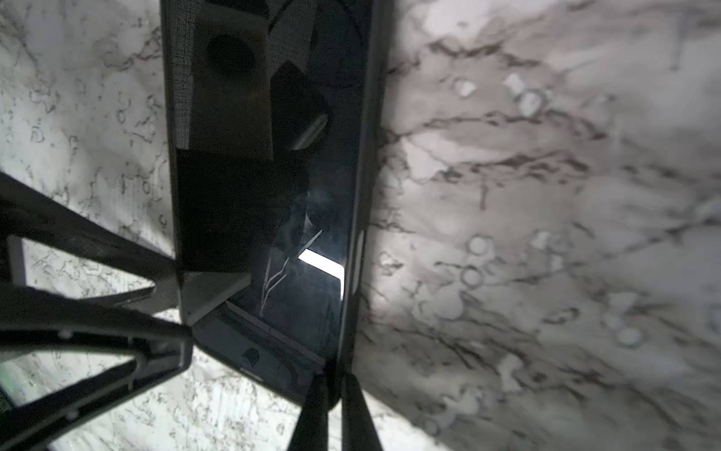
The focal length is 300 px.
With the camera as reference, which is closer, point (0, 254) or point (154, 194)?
point (0, 254)

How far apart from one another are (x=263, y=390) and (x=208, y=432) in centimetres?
5.1

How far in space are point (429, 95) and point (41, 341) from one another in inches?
4.42

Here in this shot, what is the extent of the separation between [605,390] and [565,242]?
3.4 cm

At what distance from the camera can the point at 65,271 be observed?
0.569ft

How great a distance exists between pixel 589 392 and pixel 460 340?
29mm

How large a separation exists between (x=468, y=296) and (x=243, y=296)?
2.96 inches

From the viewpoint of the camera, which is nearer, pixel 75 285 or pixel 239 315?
pixel 239 315

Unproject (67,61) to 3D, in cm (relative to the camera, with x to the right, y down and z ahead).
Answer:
(-14.0, -7.3, 13.3)

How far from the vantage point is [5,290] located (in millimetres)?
65

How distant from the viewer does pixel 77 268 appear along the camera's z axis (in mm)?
167

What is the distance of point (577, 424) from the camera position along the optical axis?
7.9cm

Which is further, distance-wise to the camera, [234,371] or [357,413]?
[234,371]

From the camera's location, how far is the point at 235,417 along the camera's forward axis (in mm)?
133

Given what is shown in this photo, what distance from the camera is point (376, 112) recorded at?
3.19 inches

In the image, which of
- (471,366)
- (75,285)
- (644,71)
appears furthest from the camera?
(75,285)

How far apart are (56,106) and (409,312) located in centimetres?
19.7

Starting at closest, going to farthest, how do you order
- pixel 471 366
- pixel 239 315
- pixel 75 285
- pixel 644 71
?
pixel 644 71, pixel 471 366, pixel 239 315, pixel 75 285

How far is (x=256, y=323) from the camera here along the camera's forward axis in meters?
0.108

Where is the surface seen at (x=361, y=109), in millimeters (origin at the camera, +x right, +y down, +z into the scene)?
(0, -29, 80)

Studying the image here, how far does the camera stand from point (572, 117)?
6.7 centimetres

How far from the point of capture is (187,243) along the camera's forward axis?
10.9cm

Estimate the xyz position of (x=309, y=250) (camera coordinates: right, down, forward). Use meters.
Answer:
(-0.017, 0.007, 0.095)
